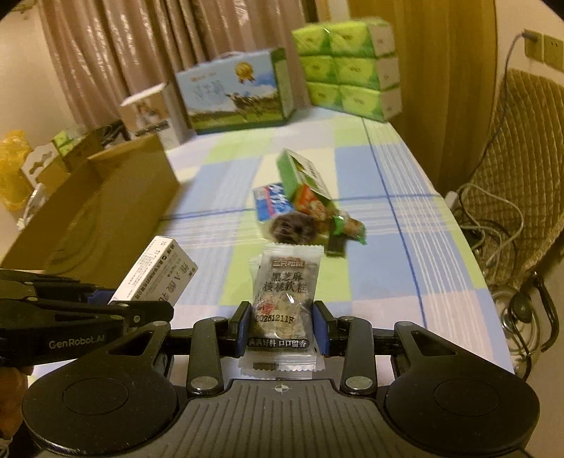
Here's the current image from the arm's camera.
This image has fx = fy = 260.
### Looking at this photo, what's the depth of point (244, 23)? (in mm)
1040 millimetres

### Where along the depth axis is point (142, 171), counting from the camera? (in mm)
385 millimetres

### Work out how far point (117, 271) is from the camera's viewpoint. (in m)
0.320 metres

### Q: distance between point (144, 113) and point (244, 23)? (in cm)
96.8 centimetres

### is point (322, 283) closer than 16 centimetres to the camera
no

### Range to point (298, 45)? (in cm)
57.1 centimetres

